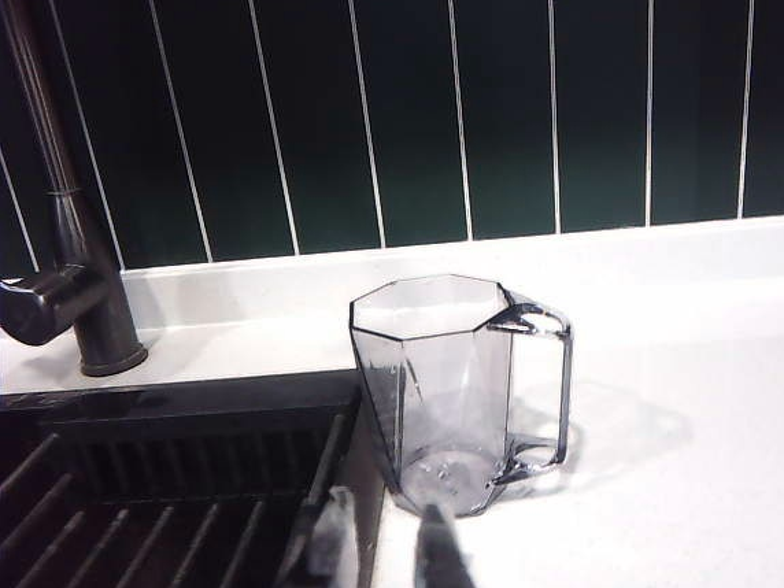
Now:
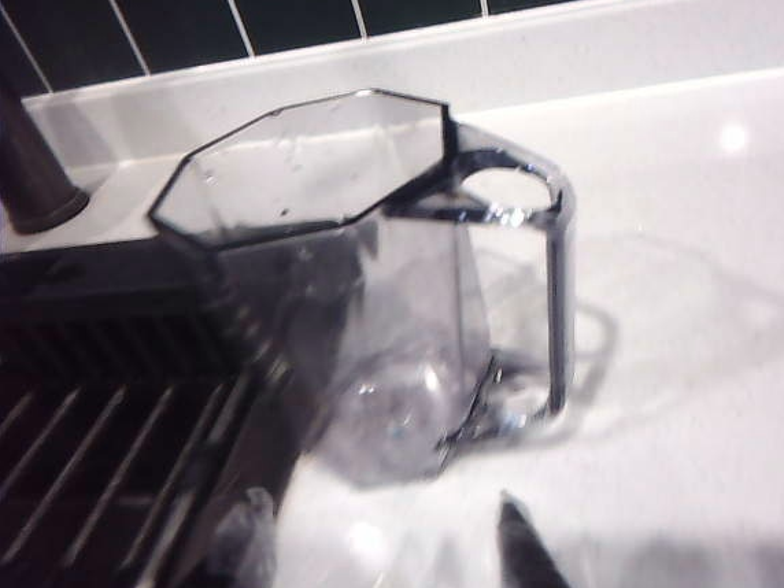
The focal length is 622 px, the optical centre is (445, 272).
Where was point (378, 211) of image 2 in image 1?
[485, 326]
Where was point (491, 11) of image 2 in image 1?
[474, 238]
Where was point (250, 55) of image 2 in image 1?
[296, 254]
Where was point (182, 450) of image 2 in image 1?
[238, 547]
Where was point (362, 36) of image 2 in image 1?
[382, 247]
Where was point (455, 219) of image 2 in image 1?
[520, 331]
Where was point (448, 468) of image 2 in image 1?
[490, 507]
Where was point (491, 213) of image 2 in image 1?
[536, 329]
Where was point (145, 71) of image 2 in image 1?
[209, 260]
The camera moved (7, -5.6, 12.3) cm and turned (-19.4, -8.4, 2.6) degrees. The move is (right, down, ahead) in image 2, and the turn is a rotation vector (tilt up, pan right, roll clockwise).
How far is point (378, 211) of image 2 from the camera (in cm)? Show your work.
Same point in image 1: (485, 326)
Lens distortion: small
Corrected for the turn = (485, 326) rotated by (19.4, 8.4, -2.6) degrees = (579, 106)
Shift in x = 579 − 378 = 201 px
Pixels from centre = 579 − 445 = 134 px
Depth = (focal length × move right − pixels from centre × move ahead) / shift = (622 × 7 − 134 × 12.3) / 201 = (4354 − 1648.2) / 201 = 2705.8 / 201 = 13.5 cm
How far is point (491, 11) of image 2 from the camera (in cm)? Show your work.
Same point in image 1: (474, 238)
Lens distortion: small
Corrected for the turn = (474, 238) rotated by (19.4, 8.4, -2.6) degrees = (567, 7)
Shift in x = 567 − 491 = 76 px
Pixels from centre = 567 − 445 = 122 px
Depth = (focal length × move right − pixels from centre × move ahead) / shift = (622 × 7 − 122 × 12.3) / 76 = (4354 − 1500.6) / 76 = 2853.4 / 76 = 37.5 cm
